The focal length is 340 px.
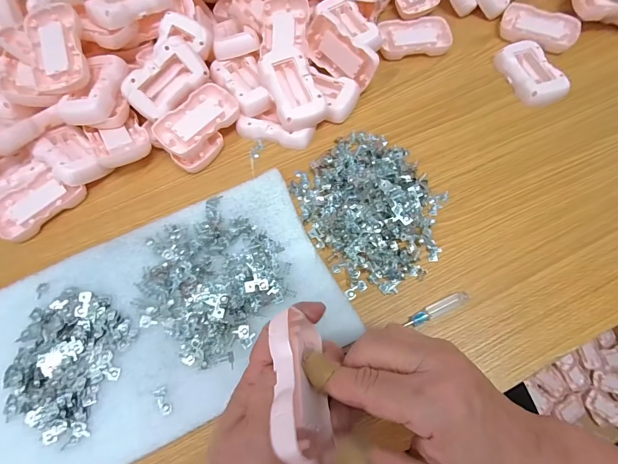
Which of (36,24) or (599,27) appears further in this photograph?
(599,27)

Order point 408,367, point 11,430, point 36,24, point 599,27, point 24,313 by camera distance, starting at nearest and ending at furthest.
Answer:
point 408,367 < point 11,430 < point 24,313 < point 36,24 < point 599,27

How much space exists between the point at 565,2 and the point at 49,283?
698 mm

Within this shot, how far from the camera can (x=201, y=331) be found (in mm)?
290

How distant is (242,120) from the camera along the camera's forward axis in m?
0.377

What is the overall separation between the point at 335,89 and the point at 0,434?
43.7cm

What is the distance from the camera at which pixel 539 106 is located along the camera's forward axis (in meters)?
0.390

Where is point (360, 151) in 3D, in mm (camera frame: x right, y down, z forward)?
(54, -85, 361)

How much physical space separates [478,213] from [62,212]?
1.375ft

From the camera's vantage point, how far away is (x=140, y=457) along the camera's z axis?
26.3cm

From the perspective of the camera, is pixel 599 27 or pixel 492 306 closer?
pixel 492 306

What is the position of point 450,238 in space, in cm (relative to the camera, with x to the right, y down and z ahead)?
(13.7, 0.6, 33.2)

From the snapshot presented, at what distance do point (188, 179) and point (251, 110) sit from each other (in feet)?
0.331

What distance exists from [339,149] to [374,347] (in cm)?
22.5

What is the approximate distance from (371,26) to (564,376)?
102.1 centimetres

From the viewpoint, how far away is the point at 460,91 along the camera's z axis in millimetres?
413

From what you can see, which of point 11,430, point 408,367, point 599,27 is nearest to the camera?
point 408,367

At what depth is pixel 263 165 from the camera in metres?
0.373

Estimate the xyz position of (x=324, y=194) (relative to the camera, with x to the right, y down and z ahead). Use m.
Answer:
(0.016, -0.038, 0.344)

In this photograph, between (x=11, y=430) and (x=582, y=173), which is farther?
(x=582, y=173)

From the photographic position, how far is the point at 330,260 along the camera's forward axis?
325 mm

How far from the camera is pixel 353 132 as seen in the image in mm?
378

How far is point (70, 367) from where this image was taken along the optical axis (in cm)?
28.5
